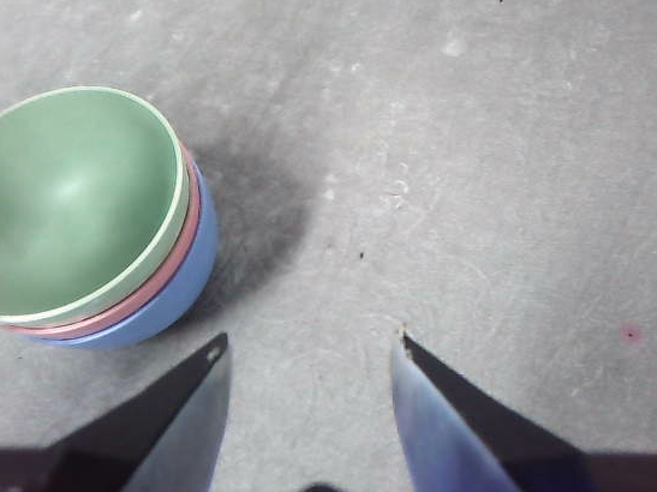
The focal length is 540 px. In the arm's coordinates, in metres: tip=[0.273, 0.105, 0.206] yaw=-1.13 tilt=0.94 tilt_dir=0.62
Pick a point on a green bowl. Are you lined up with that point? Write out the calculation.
Green bowl: pixel (66, 190)
Where the gripper would land if it went straight down: (388, 472)
Gap right in the picture ≈ -0.201 m
Gap up in the picture ≈ 0.173 m
Picture right, in the arm's axes = (cos(yaw), sin(yaw)) = (cos(-1.13), sin(-1.13)) = (0.427, -0.904)
Picture up, in the arm's axes = (-sin(yaw), cos(yaw)) = (0.904, 0.427)
Move = gap right × picture right + gap up × picture up = -0.201 × (0.427, -0.904) + 0.173 × (0.904, 0.427) = (0.071, 0.256) m
Goal = tip + move = (0.273, 0.105) + (0.071, 0.256) = (0.344, 0.361) m
Distance to move = √(0.071² + 0.256²) = 0.266 m
Lined up (within 0.02 m)? 0.266 ≥ 0.02, so no
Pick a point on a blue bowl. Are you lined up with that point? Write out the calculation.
Blue bowl: pixel (186, 285)
Where the gripper would land if it went straight down: (388, 472)
Gap right in the picture ≈ -0.107 m
Gap up in the picture ≈ 0.097 m
Picture right, in the arm's axes = (cos(yaw), sin(yaw)) = (cos(-1.13), sin(-1.13)) = (0.427, -0.904)
Picture up, in the arm's axes = (-sin(yaw), cos(yaw)) = (0.904, 0.427)
Move = gap right × picture right + gap up × picture up = -0.107 × (0.427, -0.904) + 0.097 × (0.904, 0.427) = (0.042, 0.138) m
Goal = tip + move = (0.273, 0.105) + (0.042, 0.138) = (0.315, 0.243) m
Distance to move = √(0.042² + 0.138²) = 0.144 m
Lined up (within 0.02 m)? 0.144 ≥ 0.02, so no
